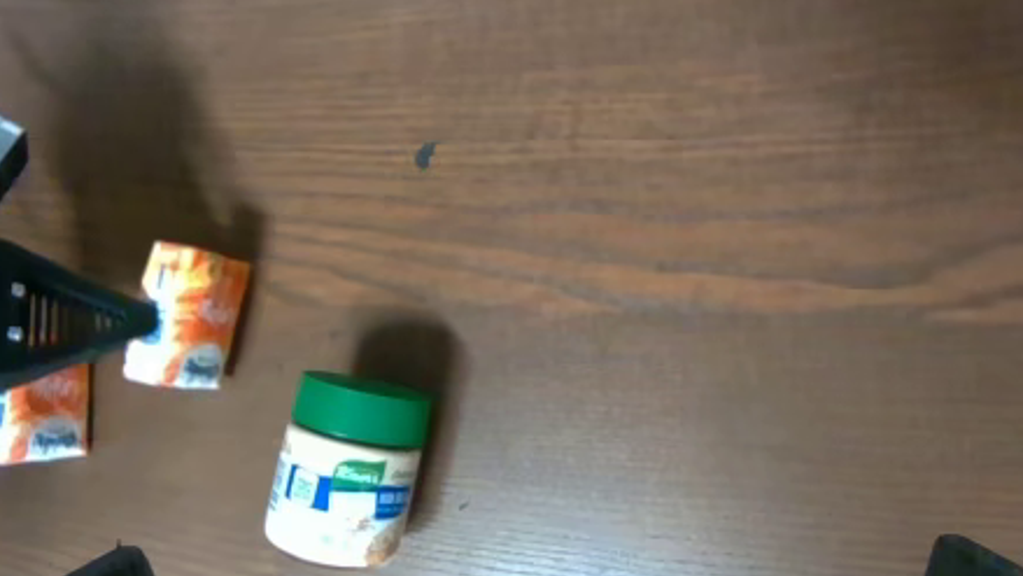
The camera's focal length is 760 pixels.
**Is the green-lidded jar at column 360, row 418 small enough across to fit a 9 cm opening?
(A) Yes
(B) No**
A

